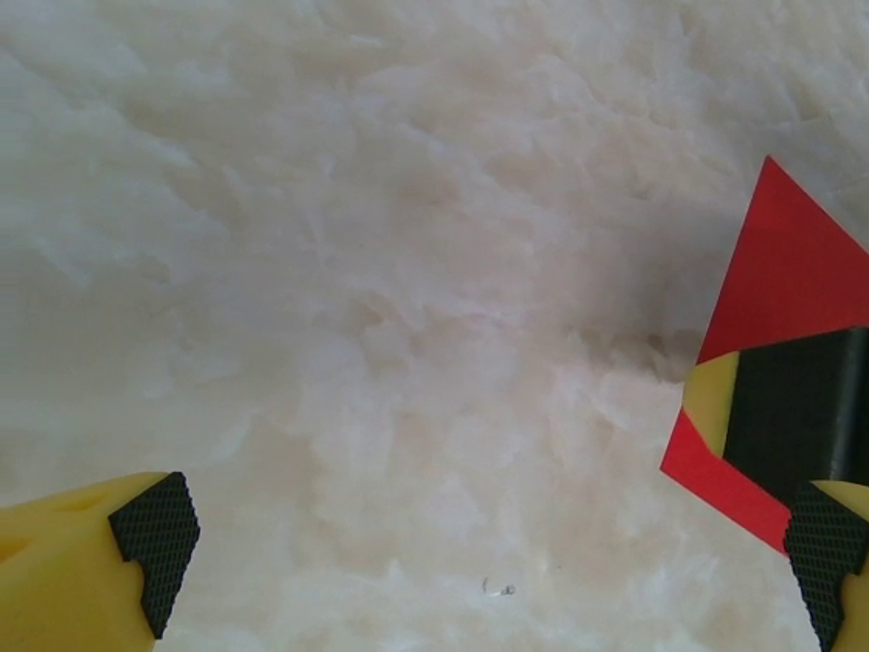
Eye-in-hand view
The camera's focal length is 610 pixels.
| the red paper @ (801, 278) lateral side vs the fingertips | Right. |
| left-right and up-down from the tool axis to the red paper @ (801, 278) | Right: 6.6 inches, down: 2.7 inches. |
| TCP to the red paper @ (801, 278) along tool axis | 9.0 inches. |
